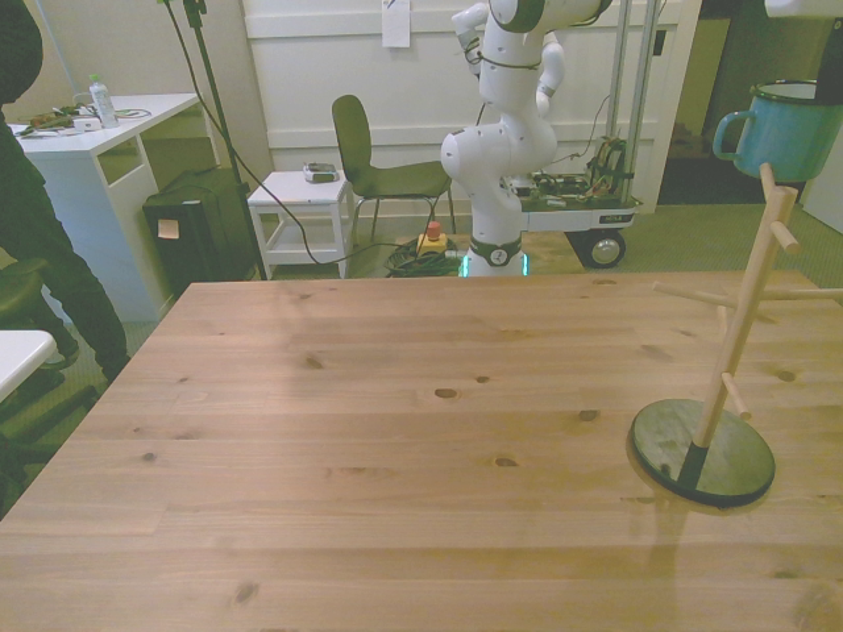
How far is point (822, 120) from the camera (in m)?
0.52
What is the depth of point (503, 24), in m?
0.80
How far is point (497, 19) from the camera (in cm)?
80.3
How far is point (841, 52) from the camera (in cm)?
48.2
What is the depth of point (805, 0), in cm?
44.3
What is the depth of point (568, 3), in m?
0.78
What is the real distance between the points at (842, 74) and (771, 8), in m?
0.10
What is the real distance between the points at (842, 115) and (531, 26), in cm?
45.1
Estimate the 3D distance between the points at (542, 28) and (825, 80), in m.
0.43
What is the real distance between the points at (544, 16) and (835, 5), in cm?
41.7
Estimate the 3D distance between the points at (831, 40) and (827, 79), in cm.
3.5
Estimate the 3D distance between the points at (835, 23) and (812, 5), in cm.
5.7
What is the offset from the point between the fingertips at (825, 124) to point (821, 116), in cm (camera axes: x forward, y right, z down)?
-0.5, -0.8, -0.6
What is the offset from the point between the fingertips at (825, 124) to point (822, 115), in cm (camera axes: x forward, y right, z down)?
-0.7, -0.8, -0.7
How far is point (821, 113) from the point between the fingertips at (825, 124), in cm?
1.4
